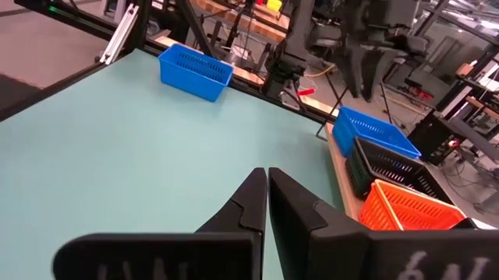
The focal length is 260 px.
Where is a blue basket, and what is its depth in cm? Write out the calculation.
Location: (198, 78)
Endpoints: (158, 58), (226, 85)
Size in the image = sqrt((226 - 158)^2 + (85 - 58)^2) = 73 px
Actual size ≈ 14.5 cm
Distance from the camera = focal length * actual size / size in the image = 260 * 14.5 / 73 = 51.6 cm
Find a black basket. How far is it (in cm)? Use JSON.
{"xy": [388, 168], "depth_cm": 47.6}
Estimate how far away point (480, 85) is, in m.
3.25
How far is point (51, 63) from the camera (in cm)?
189.0
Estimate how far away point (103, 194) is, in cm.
29.8
